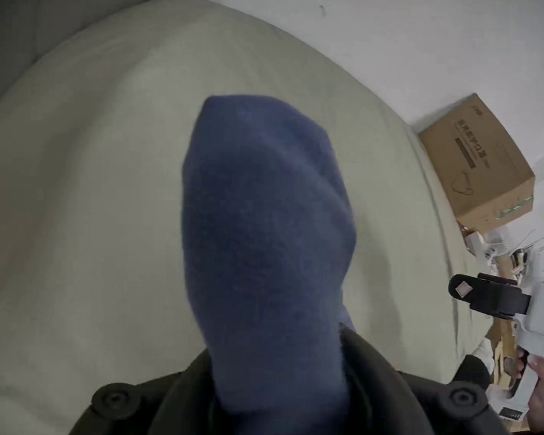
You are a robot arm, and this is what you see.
Which is the far one, the point at [130, 371] or the point at [428, 182]? point at [428, 182]
does the point at [418, 198] exceed 22 cm in distance from the camera Yes.
What is the Euclidean distance between the point at [428, 182] and the point at [352, 289] (cm)? No need to be exact. 73
The point at [352, 289] and the point at [342, 77]: how much farther off is the second one (cm)? No need to be exact. 43
The point at [191, 73] is how far from the camera (cm)? No need to be exact. 28
Depth estimate for the point at [427, 339], please. [cm] No need to be exact. 31
